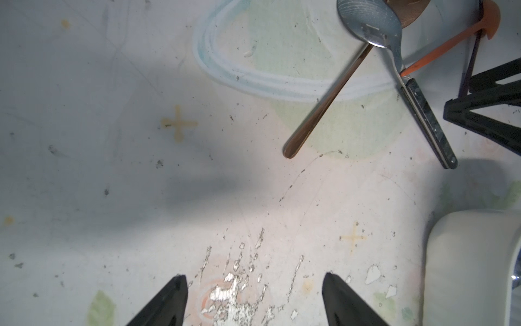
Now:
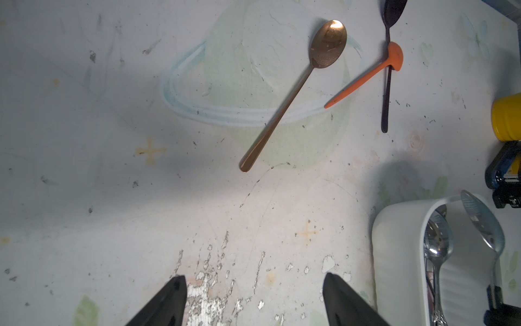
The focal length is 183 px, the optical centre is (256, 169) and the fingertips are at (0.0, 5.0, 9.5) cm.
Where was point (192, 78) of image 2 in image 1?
[233, 32]
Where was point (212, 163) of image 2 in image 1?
[251, 145]
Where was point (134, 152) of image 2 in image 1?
[159, 123]
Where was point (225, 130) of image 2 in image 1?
[269, 104]
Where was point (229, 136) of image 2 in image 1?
[273, 111]
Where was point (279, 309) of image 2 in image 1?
[314, 320]
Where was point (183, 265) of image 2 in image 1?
[210, 264]
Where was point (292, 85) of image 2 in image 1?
[354, 51]
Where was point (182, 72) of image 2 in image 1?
[221, 22]
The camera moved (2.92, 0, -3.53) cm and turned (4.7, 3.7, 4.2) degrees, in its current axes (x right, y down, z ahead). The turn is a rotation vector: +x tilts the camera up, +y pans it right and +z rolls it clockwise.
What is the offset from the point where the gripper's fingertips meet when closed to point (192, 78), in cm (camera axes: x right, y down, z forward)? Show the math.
Match in image 1: (233, 32)
Lens distortion: small
Without the rotation = (233, 32) rotated by (-4.7, -3.7, -4.2) degrees = (213, 55)
Parallax in y = 55 − 78 = -23 px
Pixels from centre = 55 − 169 = -114 px
Depth = (focal length × move down − pixels from centre × move ahead) ÷ parallax = (183 × 0 − (-114) × (-3.53)) ÷ (-23) = (0 − 402.42) ÷ (-23) = -402.42 ÷ (-23) = 17.5 cm
Right of the camera ≈ -6.1 cm
Down from the camera ≈ -8.2 cm
Offset = (right, down, depth) − fingertips = (-6.1, -8.2, 17.5) − (0.0, 5.0, 9.5) = (-6.1, -13.2, 8.0) cm
If I closed now, would that point be between the fingertips? no
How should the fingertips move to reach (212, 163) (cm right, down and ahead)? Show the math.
Match in image 1: (251, 145)
Lens distortion: small
Without the rotation = (251, 145) rotated by (-4.7, -3.7, -4.2) degrees = (238, 161)
Parallax in x = 238 − 212 = 26 px
Pixels from centre = 238 − 256 = -18 px
Depth = (focal length × move right − pixels from centre × move ahead) ÷ parallax = (183 × 2.92 − (-18) × (-3.53)) ÷ 26 = (534.36 − 63.54) ÷ 26 = 470.82 ÷ 26 = 18.1 cm
Right of the camera = (x − centre x) × depth ÷ focal length = (212 − 256) × 18.1 ÷ 183 = -4.4 cm
Down from the camera = (y − centre y) × depth ÷ focal length = (163 − 169) × 18.1 ÷ 183 = -0.6 cm
Offset = (right, down, depth) − fingertips = (-4.4, -0.6, 18.1) − (0.0, 5.0, 9.5) = (-4.4, -5.6, 8.6) cm
If I closed now, would that point be between the fingertips? no
